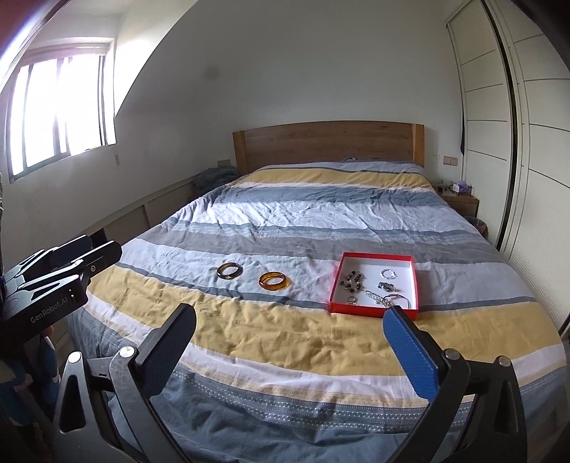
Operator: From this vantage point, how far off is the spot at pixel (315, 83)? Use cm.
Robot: It's 165.1 centimeters away.
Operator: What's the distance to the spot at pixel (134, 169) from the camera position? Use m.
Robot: Roughly 1.370 meters.
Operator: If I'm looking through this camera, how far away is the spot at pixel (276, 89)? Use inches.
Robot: Estimated at 69.0 inches.
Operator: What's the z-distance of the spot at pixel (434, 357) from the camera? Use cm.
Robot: Roughly 6.2 centimeters from the viewpoint.
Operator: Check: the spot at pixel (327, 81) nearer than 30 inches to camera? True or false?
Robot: false
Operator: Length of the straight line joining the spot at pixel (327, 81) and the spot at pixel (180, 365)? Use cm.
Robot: roughly 222.7 centimeters
